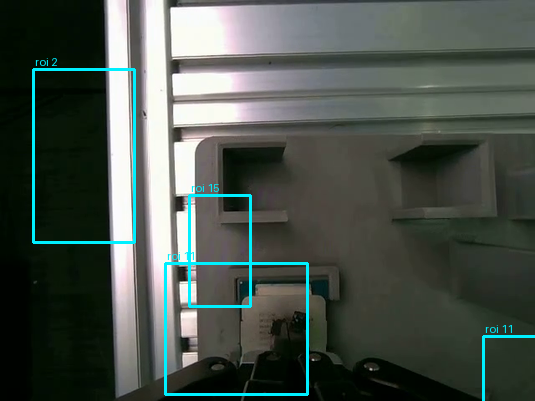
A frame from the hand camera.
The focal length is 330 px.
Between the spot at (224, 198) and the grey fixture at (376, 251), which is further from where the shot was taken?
The grey fixture at (376, 251)
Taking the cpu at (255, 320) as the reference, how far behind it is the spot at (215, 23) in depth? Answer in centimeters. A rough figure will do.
3 cm
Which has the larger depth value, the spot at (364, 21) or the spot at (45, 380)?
The spot at (45, 380)
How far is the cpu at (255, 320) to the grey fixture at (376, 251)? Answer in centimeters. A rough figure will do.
8 cm
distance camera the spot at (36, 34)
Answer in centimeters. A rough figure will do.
102 cm
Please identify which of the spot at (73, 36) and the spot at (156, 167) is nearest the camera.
The spot at (156, 167)
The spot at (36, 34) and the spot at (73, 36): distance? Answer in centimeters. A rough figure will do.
12 cm
